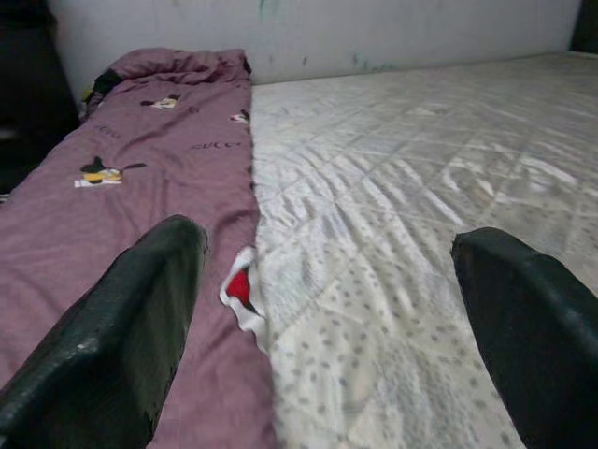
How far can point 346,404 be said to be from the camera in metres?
0.29

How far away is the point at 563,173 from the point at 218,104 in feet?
2.59

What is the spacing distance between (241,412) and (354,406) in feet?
0.29

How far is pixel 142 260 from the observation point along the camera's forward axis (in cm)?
7.1

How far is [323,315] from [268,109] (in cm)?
79.7

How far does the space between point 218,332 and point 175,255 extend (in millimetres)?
264

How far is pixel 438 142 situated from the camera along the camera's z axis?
2.436 feet

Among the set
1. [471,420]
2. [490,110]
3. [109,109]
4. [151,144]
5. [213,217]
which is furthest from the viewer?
[109,109]

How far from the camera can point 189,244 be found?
87mm

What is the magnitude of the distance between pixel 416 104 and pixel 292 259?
72.1cm

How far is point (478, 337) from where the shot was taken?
91 millimetres

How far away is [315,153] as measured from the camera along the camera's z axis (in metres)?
0.75

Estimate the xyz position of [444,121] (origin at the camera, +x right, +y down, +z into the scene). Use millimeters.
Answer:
(325, -221, 853)

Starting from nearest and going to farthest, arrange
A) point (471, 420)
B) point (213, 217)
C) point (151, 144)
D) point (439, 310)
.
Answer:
1. point (471, 420)
2. point (439, 310)
3. point (213, 217)
4. point (151, 144)

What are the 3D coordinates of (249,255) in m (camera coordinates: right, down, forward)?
(-0.055, 0.040, 0.419)

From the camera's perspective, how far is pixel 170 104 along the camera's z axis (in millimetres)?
1065

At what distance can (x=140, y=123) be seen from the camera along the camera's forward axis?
0.92 meters

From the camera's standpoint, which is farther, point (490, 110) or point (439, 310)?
point (490, 110)

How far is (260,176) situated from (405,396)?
464 millimetres

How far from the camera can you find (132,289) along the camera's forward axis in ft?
0.21

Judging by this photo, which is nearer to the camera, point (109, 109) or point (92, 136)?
point (92, 136)

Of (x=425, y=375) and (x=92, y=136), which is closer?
(x=425, y=375)

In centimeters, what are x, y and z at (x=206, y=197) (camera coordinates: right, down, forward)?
(-13.8, -3.2, 56.5)
